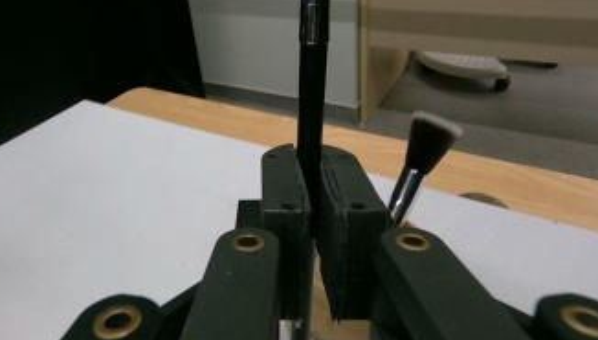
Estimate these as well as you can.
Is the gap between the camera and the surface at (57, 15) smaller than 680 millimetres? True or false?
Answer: False
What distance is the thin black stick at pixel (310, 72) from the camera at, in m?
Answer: 0.091 metres
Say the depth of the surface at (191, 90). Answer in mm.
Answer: 1588 millimetres
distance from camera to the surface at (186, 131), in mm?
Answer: 483 millimetres
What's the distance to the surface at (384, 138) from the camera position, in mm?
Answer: 466 millimetres
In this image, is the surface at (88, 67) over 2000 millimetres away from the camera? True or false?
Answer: False
